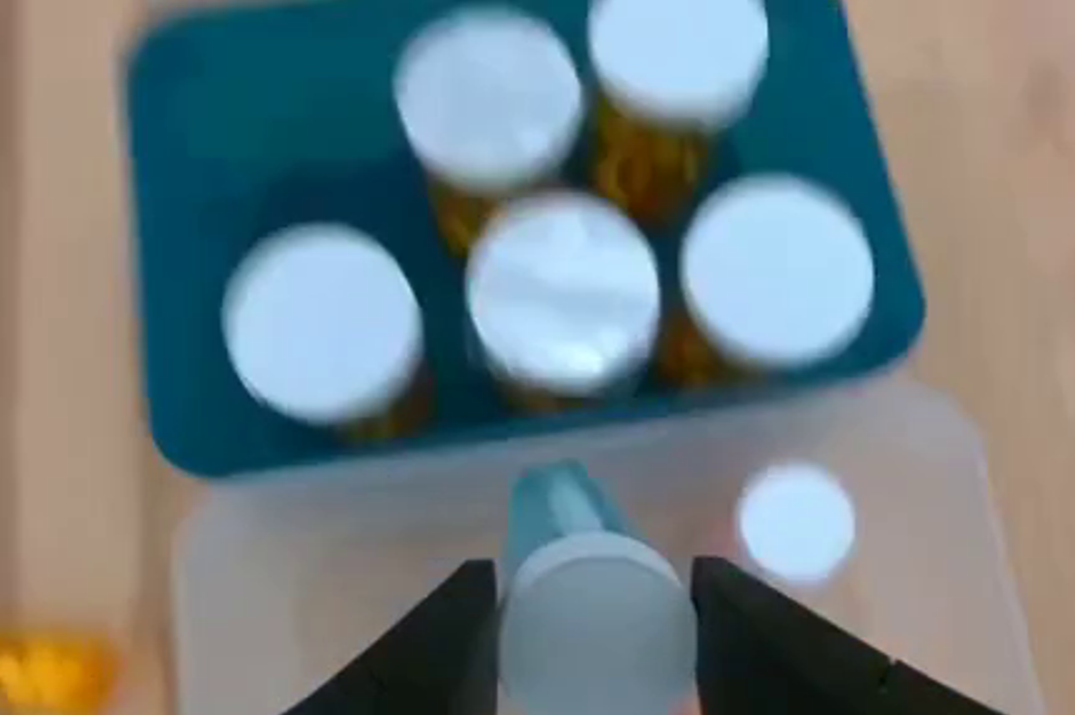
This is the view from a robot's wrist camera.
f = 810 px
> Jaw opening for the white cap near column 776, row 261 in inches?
1.8 inches
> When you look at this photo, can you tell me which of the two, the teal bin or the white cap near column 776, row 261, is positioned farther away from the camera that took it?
the teal bin
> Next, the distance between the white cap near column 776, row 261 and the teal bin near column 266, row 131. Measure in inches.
6.2 inches
